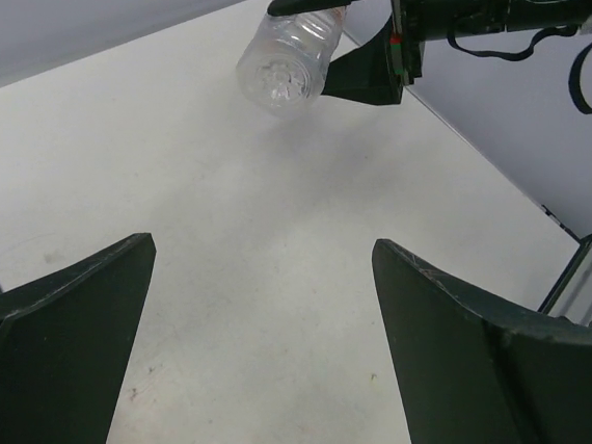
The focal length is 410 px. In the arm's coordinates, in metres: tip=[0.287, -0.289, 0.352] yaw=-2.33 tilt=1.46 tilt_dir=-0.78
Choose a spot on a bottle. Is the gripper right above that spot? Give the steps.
Bottle: pixel (288, 59)
Where the gripper would land: (196, 385)
Offset right in the picture ≈ 0.021 m
Offset up in the picture ≈ 0.162 m
Picture right, in the arm's axes = (cos(yaw), sin(yaw)) = (cos(-2.33), sin(-2.33)) = (-0.688, -0.725)
Picture up, in the arm's axes = (-sin(yaw), cos(yaw)) = (0.725, -0.688)
Move = offset right × picture right + offset up × picture up = 0.021 × (-0.688, -0.725) + 0.162 × (0.725, -0.688) = (0.103, -0.127) m
New position = tip + move = (0.287, -0.289) + (0.103, -0.127) = (0.390, -0.416) m
Length of the move = √(0.103² + (-0.127)²) = 0.164 m
Lined up (within 0.02 m)? 0.164 ≥ 0.02, so no
